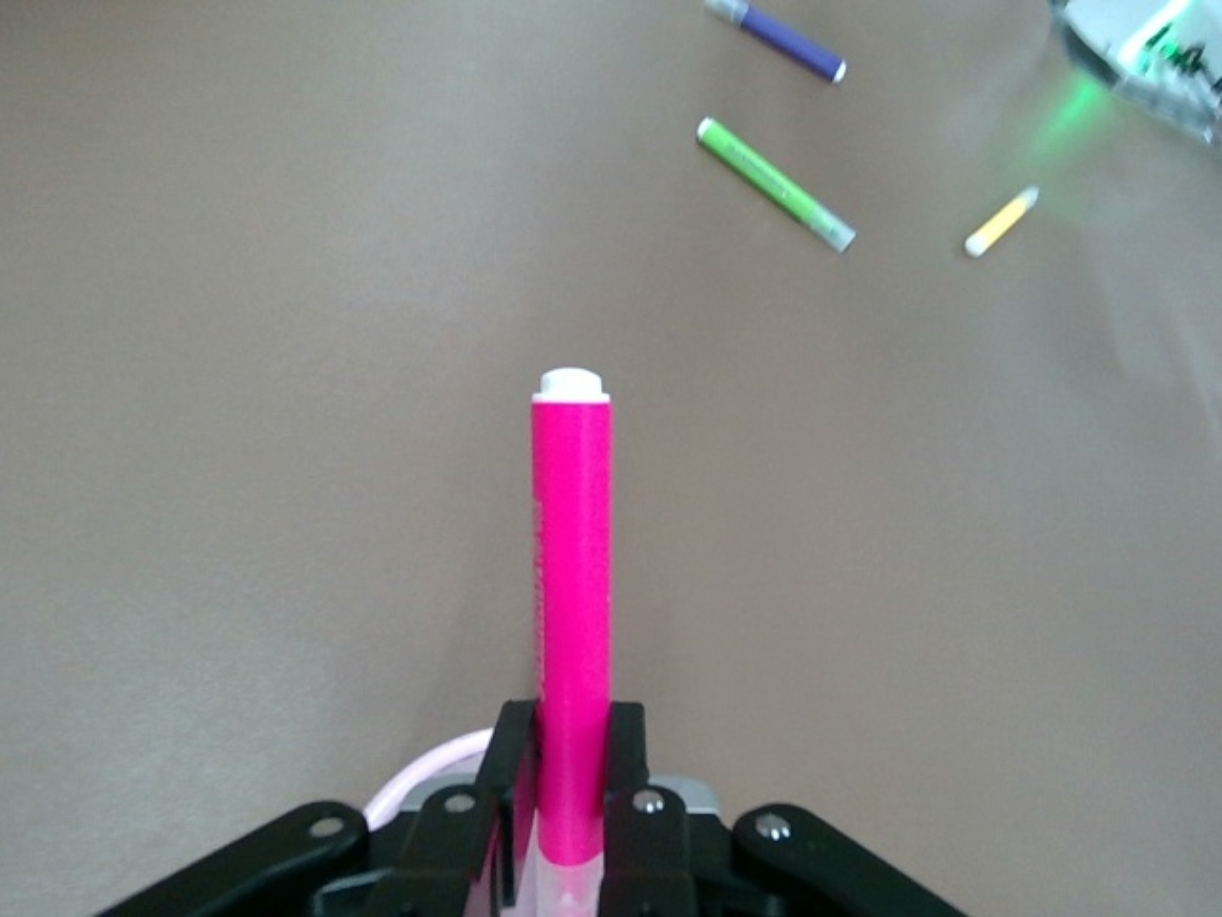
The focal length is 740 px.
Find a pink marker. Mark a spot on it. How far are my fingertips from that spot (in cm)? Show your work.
Where the fingertips would meet: pixel (570, 746), depth ≈ 16.4 cm
Pink marker: pixel (569, 409), depth ≈ 12.8 cm
Forward = object depth - fingertip depth = 12.8 - 16.4 = -3.6 cm
Right of the fingertips ≈ 0.2 cm
Down from the fingertips ≈ -7.2 cm
Distance = sqrt(forward^2 + right^2 + down^2) = sqrt((-3.6)^2 + 0.2^2 + (-7.2)^2) = 8.1 cm
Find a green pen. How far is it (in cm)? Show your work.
Pixel: (715, 134)
Opposite edges: (699, 125), (849, 243)
Apparent size = sqrt((849 - 699)^2 + (243 - 125)^2) = 191 px
Actual size ≈ 13.0 cm
Depth = focal length * actual size / apparent size = 740 * 13.0 / 191 = 50.4 cm
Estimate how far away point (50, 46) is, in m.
0.372
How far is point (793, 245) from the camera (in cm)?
49.8
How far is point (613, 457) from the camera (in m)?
0.362
